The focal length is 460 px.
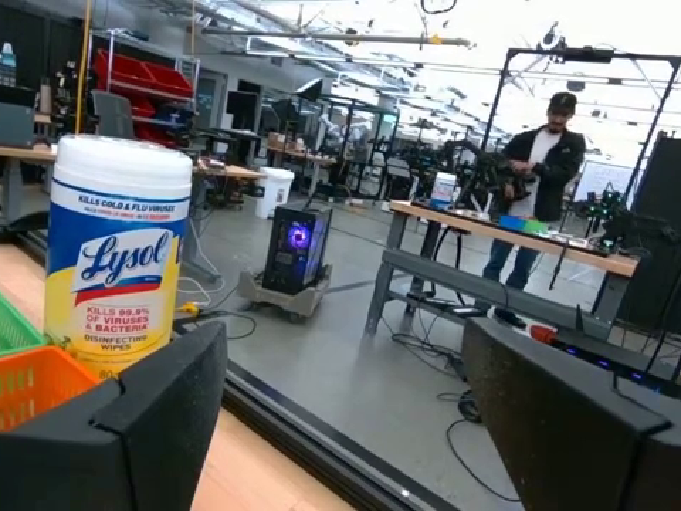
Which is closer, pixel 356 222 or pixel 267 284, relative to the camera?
pixel 267 284

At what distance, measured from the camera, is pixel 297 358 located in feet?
7.597

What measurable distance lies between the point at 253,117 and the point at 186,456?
5.128m

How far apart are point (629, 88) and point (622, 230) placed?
2160mm

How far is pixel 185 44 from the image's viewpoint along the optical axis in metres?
4.828

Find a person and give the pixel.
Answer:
(538, 176)

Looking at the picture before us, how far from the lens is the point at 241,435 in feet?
1.281

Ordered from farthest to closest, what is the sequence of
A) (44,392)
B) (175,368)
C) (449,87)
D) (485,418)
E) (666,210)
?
(449,87) > (666,210) > (44,392) > (485,418) > (175,368)

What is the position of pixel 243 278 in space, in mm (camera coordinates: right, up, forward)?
(-598, -143, 2769)

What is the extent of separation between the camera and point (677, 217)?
2503mm

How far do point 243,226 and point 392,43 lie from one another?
2514mm

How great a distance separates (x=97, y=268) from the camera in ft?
1.070

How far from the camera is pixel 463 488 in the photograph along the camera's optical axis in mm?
1688

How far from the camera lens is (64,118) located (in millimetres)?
3397

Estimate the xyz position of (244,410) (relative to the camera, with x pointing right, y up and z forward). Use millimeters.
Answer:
(-87, -141, 409)

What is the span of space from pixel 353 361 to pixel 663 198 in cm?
181.5

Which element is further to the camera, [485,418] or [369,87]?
[369,87]

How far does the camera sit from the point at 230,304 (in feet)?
9.026
